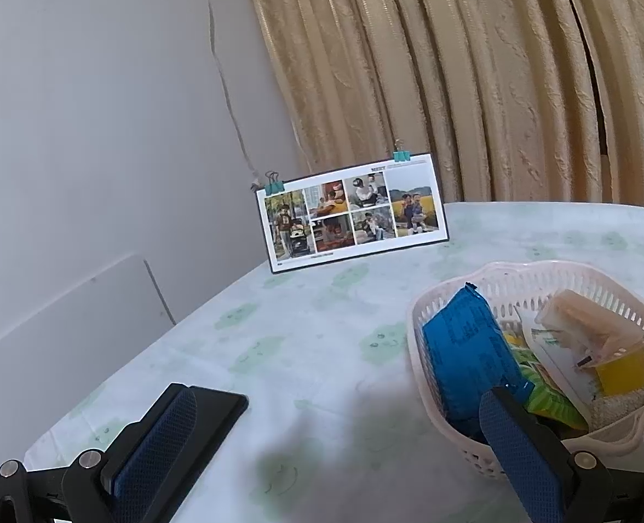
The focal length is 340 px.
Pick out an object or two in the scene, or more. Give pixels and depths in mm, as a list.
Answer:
- blue packet [466, 349]: 176 mm
- photo card [354, 216]: 518 mm
- yellow jelly cup [619, 368]: 125 mm

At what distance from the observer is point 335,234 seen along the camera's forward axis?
1.724ft

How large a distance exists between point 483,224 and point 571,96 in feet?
1.829

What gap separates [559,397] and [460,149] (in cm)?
88.9

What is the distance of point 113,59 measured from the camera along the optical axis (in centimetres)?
69.4

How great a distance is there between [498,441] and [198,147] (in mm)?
1059

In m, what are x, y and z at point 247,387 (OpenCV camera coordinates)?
(-0.070, 0.115, 0.291)

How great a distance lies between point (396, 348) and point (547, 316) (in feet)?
0.470

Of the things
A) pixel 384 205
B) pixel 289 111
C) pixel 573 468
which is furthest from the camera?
pixel 289 111

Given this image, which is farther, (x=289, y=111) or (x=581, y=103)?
(x=289, y=111)

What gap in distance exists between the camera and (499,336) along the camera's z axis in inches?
6.61

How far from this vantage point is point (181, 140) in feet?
2.970

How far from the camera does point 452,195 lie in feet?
3.186

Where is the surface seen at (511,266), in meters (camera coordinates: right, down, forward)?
(0.148, 0.002, 0.235)

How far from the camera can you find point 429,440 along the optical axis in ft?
0.631

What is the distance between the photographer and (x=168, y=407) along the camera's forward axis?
0.078 metres

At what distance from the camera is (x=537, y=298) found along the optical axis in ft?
0.739

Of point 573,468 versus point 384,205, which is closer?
point 573,468
